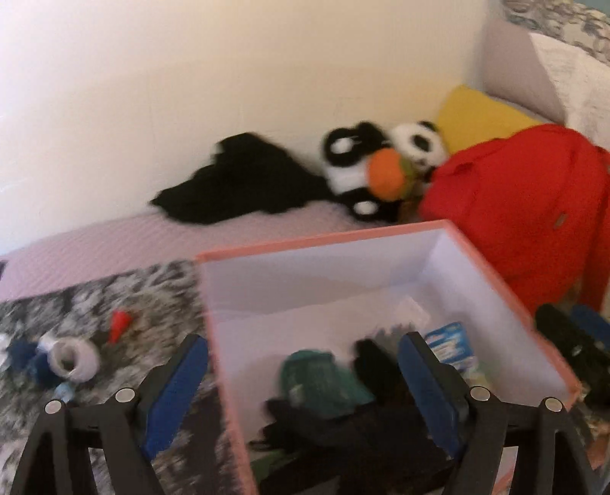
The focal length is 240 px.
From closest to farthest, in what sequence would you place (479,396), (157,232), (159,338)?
1. (479,396)
2. (159,338)
3. (157,232)

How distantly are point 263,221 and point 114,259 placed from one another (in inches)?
13.34

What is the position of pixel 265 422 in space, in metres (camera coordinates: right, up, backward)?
(-0.041, -0.203, -0.248)

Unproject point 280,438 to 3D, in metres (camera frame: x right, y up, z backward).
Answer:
(-0.021, -0.206, -0.221)

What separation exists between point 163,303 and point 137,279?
8.4cm

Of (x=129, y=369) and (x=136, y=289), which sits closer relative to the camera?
(x=129, y=369)

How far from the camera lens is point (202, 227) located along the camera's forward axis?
20.18 inches

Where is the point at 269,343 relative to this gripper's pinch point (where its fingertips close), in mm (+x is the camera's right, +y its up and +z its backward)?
(-42, -93, -202)

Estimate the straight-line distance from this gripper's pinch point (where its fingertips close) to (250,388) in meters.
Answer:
0.211

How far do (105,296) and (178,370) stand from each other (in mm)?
408

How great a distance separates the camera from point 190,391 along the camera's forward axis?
8.3cm

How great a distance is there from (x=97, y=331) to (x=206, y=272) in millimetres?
245

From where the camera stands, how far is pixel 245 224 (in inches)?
20.99

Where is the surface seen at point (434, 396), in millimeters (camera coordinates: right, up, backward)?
(49, -53, -71)

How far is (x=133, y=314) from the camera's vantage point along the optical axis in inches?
13.22

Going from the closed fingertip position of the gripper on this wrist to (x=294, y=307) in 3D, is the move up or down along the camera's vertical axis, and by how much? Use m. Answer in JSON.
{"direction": "down", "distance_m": 0.052}

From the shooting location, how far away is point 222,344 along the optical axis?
0.320 m

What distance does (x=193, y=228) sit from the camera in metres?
0.510

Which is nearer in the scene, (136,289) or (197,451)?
(197,451)

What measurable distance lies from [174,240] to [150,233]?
0.244 ft

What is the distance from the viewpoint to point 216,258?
27.8 cm

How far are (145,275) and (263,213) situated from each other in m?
0.293

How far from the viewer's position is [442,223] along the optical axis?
0.350 metres

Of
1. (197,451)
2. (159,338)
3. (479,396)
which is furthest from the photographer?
(159,338)

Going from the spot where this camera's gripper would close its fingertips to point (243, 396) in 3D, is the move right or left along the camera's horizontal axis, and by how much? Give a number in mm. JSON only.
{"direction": "left", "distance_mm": 69}

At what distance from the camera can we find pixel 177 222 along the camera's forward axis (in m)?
0.520

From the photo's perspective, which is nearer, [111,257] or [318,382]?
[318,382]
